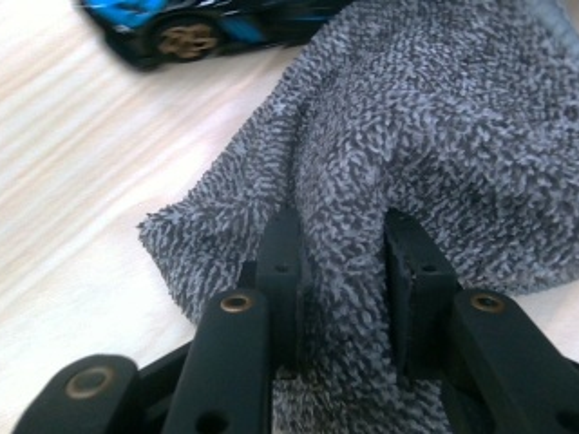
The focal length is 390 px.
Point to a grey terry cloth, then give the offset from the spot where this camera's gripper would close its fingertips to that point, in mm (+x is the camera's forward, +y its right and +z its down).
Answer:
[482,163], offset (-29, 29, -19)

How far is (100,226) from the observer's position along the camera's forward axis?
12.4 centimetres

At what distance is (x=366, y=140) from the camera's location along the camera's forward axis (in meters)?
0.085

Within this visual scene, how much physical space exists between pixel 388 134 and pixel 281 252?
3.5cm

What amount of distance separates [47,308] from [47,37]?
3.60 inches

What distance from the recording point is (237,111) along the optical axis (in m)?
0.136

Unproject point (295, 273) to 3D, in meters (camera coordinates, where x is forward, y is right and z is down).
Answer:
(0.072, 0.001, 0.010)

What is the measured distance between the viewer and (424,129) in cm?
8.5

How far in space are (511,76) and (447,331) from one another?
0.067 m

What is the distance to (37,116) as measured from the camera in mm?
130

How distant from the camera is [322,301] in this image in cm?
7.9

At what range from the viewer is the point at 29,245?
0.121 metres

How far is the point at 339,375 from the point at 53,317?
0.293 ft

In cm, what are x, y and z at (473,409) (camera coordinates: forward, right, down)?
(6.0, 2.9, 3.0)

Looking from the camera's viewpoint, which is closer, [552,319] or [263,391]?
[263,391]

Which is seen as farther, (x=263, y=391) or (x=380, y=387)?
(x=380, y=387)

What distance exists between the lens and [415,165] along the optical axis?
8.7 cm

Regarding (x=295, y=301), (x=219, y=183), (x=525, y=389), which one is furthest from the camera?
(x=219, y=183)
